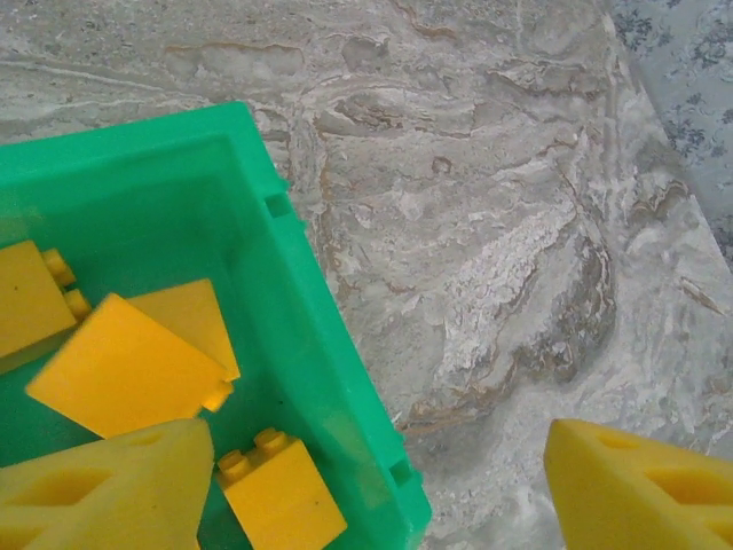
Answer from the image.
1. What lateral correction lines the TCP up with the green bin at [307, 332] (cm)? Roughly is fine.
left: 2 cm
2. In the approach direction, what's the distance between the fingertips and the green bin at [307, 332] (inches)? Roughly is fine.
2 in
